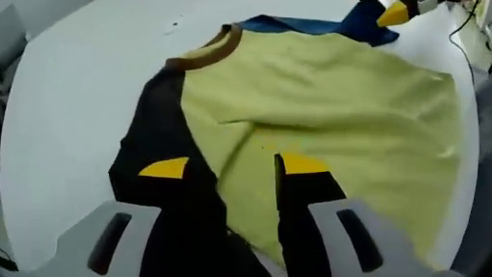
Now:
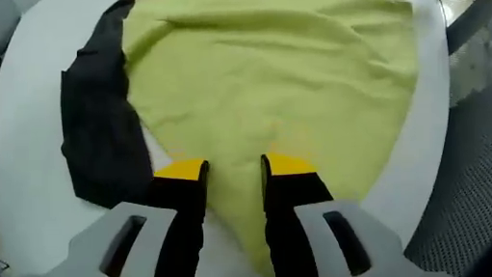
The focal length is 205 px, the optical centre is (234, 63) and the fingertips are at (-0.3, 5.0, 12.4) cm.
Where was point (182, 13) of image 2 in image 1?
[266, 113]
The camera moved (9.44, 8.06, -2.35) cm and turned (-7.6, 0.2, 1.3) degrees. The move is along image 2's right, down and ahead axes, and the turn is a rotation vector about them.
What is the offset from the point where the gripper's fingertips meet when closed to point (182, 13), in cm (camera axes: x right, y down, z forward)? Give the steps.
Match in image 1: (266, 113)
Lens distortion: small
With the camera's turn undone = (266, 113) rotated by (7.6, -0.2, -1.3) degrees = (265, 84)
Shift in x = 265 − 182 = 83 px
Pixels from centre = 265 − 234 = 31 px
Depth = (focal length × move right − pixels from centre × move ahead) / shift = (205 × 9.44 − 31 × (-2.35)) / 83 = (1935.2 − (-72.85)) / 83 = 2008.05 / 83 = 24.2 cm
Right of the camera ≈ -6.5 cm
Down from the camera ≈ -6.1 cm
Offset = (right, down, depth) − fingertips = (-6.5, -6.1, 24.2) − (-0.3, 5.0, 12.4) = (-6.2, -11.1, 11.8) cm
Would the fingertips close on that exact spot? no
